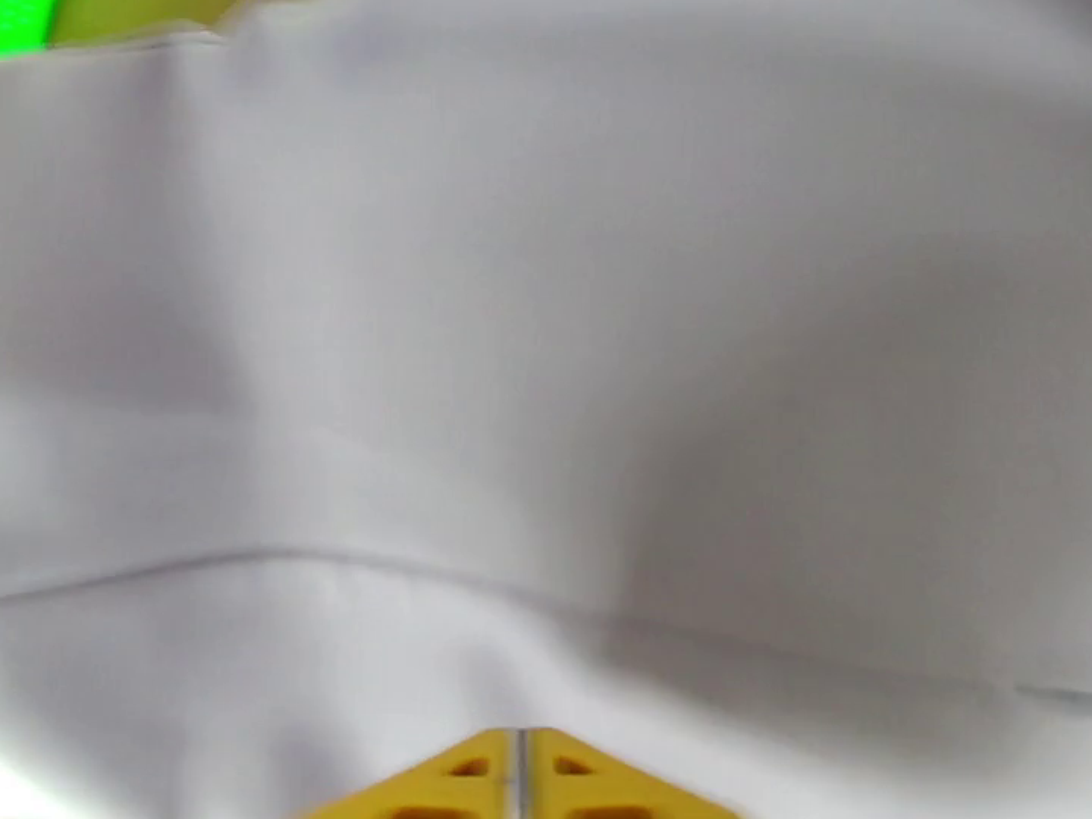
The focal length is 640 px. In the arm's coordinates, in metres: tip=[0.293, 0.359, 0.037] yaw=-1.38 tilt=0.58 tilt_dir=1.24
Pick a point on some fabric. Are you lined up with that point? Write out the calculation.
Fabric: pixel (608, 329)
Where the gripper would land: (614, 657)
Offset right in the picture ≈ -0.003 m
Offset up in the picture ≈ 0.060 m
Picture right, in the arm's axes = (cos(yaw), sin(yaw)) = (cos(-1.38), sin(-1.38)) = (0.190, -0.982)
Picture up, in the arm's axes = (-sin(yaw), cos(yaw)) = (0.982, 0.190)
Move = offset right × picture right + offset up × picture up = -0.003 × (0.190, -0.982) + 0.060 × (0.982, 0.190) = (0.058, 0.014) m
New position = tip + move = (0.293, 0.359) + (0.058, 0.014) = (0.351, 0.373) m
Distance to move = √(0.058² + 0.014²) = 0.060 m
Lined up (within 0.02 m)? 0.060 ≥ 0.02, so no
